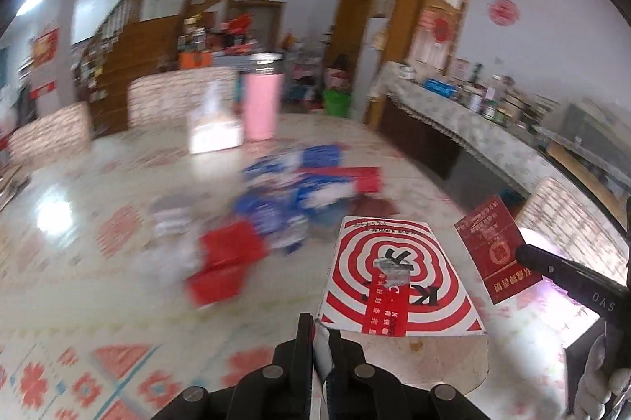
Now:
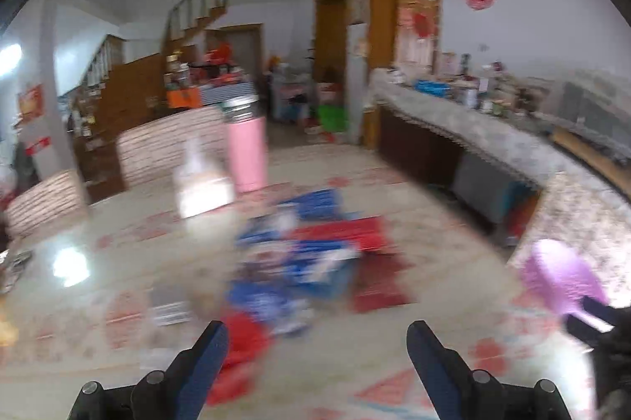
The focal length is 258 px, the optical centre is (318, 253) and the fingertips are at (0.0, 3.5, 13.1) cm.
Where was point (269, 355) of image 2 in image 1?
[261, 265]
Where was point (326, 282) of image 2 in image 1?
[323, 210]
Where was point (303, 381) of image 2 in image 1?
[292, 293]
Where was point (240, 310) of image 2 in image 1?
[241, 221]
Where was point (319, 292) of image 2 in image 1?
[315, 219]
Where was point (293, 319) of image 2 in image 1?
[288, 236]
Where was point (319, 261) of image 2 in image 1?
[320, 188]
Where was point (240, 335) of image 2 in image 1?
[237, 241]
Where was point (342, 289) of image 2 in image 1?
[337, 222]
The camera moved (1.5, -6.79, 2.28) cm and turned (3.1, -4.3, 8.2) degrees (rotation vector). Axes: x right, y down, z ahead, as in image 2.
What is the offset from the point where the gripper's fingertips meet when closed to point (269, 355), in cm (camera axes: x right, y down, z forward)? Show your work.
Match in image 1: (261, 265)
Lens distortion: too large to triangulate
Estimated depth ≈ 24.2 cm
Right of the camera ≈ -5.0 cm
Down from the camera ≈ 10.3 cm
From the fingertips = (right, down, depth) − fingertips = (-5.0, 10.3, 24.2) − (0.0, 3.5, 13.1) = (-5.0, 6.8, 11.1) cm
Would closing now pinch that exact spot? no
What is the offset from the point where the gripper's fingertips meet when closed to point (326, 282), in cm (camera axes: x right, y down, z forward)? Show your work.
Match in image 1: (323, 210)
Lens distortion: small
With the camera's turn undone = (323, 210) rotated by (-3.1, 4.3, -8.2) degrees = (337, 222)
Parallax in y = 222 − 282 = -60 px
Pixels from centre = 222 − 253 = -31 px
Depth = (focal length × move down − pixels from centre × move ahead) / parallax = (258 × (-6.79) − (-31) × 2.28) / (-60) = (-1751.82 − (-70.68)) / (-60) = -1681.14 / (-60) = 28.0 cm
Right of the camera = (x − centre x) × depth / focal length = (326 − 318) × 28.0 / 258 = 0.9 cm
Down from the camera = (y − centre y) × depth / focal length = (282 − 253) × 28.0 / 258 = 3.1 cm
From the fingertips = (right, down, depth) − fingertips = (0.9, 3.1, 28.0) − (0.0, 3.5, 13.1) = (0.9, -0.4, 14.9) cm
Would closing now pinch that exact spot? no
